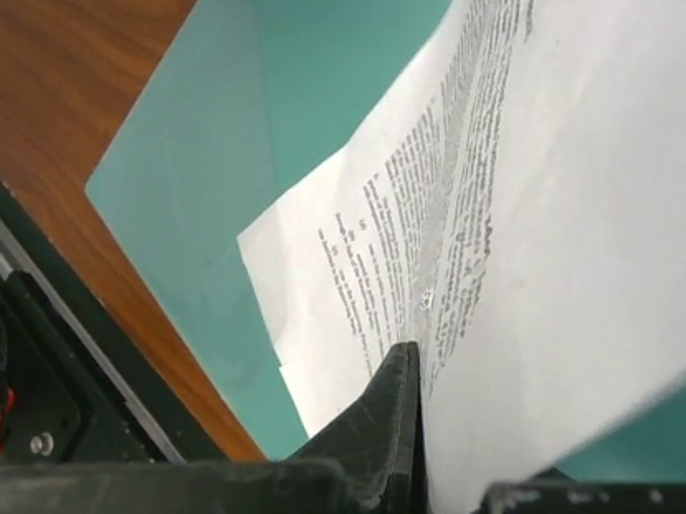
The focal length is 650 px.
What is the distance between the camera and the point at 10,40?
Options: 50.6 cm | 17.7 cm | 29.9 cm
50.6 cm
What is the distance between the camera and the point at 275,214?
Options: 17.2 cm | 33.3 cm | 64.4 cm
33.3 cm
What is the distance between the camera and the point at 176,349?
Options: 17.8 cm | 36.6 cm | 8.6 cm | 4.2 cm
36.6 cm
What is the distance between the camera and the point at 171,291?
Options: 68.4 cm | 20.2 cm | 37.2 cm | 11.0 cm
37.2 cm
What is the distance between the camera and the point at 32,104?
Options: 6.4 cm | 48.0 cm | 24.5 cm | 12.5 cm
48.0 cm
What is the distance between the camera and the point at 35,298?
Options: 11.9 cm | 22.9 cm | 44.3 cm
44.3 cm
